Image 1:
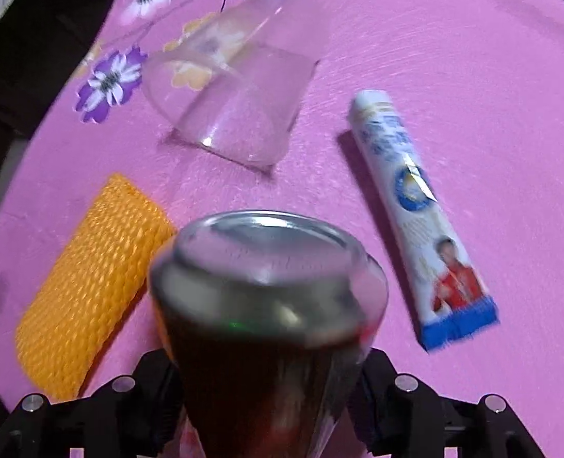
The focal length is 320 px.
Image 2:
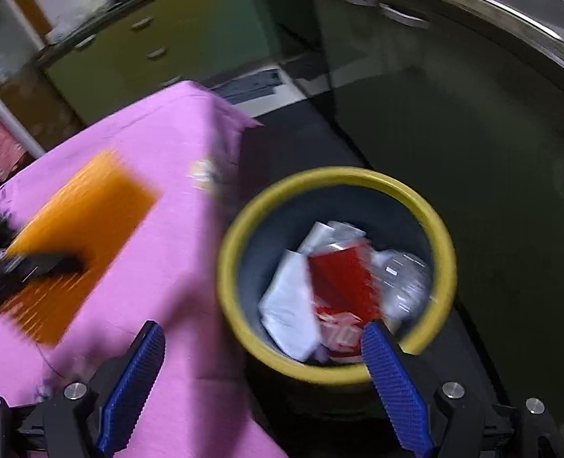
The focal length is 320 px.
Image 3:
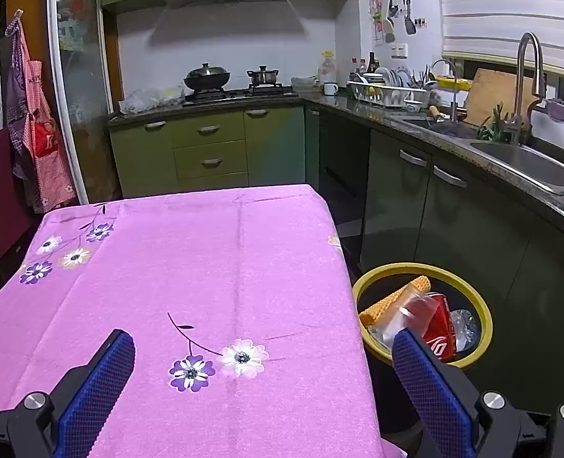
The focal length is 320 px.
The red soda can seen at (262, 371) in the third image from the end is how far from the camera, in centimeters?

approximately 6.1 cm

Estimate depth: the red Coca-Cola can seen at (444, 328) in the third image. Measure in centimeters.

approximately 38.6 cm

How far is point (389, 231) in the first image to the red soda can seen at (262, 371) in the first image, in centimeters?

approximately 11.0 cm

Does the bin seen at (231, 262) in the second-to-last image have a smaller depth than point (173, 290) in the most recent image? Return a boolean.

true

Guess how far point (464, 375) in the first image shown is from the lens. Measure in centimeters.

approximately 13.0 cm

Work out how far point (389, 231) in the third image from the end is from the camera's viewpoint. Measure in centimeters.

approximately 15.1 cm

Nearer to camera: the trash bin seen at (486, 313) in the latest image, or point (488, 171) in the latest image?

the trash bin seen at (486, 313) in the latest image

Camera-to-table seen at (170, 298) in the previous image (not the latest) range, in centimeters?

approximately 26.6 cm

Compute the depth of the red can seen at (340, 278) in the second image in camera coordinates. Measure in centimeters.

approximately 27.5 cm

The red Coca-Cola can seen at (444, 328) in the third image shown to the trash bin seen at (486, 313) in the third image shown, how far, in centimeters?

approximately 10.3 cm

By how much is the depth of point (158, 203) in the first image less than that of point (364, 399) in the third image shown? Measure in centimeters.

8.9 cm

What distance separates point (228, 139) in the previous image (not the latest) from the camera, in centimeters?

approximately 47.7 cm

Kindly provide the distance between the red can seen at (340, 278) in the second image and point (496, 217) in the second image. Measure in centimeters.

approximately 44.3 cm

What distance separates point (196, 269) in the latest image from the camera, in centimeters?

approximately 45.8 cm

